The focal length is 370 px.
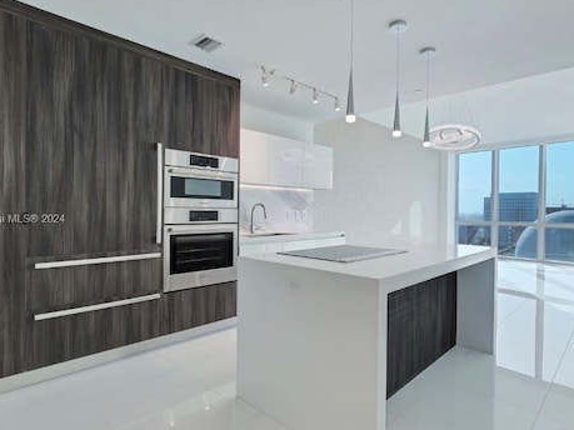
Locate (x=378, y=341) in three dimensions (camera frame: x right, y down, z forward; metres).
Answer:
(0.40, 0.55, 1.58)

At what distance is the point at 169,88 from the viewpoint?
10.5 feet

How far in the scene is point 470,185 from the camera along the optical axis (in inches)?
357

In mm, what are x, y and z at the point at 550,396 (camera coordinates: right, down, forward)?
(1681, 1159, 2259)

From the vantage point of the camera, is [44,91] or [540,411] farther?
[44,91]

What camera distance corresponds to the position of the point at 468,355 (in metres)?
2.95

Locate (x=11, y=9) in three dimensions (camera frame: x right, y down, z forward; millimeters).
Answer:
(-1727, -1294, 2443)

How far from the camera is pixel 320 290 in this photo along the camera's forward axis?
1.81 m

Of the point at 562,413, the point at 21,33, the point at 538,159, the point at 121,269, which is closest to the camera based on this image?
the point at 562,413

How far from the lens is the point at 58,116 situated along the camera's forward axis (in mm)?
2633

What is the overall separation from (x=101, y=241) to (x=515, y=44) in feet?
11.3

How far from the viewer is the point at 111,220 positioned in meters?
2.88

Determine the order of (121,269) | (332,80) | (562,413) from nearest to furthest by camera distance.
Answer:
(562,413) → (121,269) → (332,80)

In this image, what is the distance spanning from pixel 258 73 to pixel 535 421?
132 inches

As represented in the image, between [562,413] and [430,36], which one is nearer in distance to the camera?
[562,413]

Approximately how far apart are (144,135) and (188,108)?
50cm

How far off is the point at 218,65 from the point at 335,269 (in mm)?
2395

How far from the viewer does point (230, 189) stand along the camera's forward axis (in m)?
3.68

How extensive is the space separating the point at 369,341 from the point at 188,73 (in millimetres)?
2789

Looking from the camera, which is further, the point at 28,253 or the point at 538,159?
the point at 538,159

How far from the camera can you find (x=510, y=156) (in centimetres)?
833

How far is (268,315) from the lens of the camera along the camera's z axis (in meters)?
2.11

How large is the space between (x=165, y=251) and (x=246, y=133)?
1.53 meters
